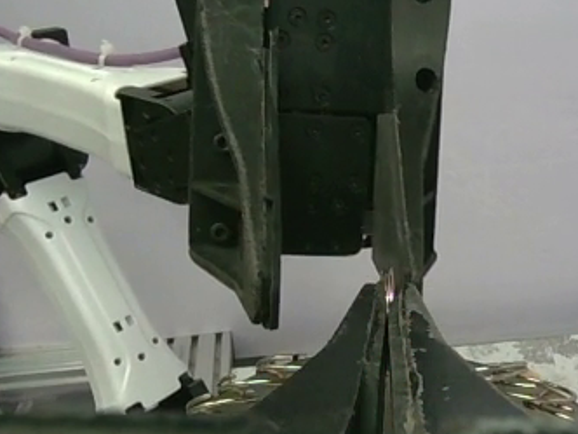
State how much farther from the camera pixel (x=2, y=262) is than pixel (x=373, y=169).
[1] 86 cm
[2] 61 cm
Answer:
2
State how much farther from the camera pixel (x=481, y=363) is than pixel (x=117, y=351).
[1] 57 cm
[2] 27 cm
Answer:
2
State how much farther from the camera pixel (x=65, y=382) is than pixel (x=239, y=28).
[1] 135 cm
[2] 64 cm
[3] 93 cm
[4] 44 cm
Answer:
2
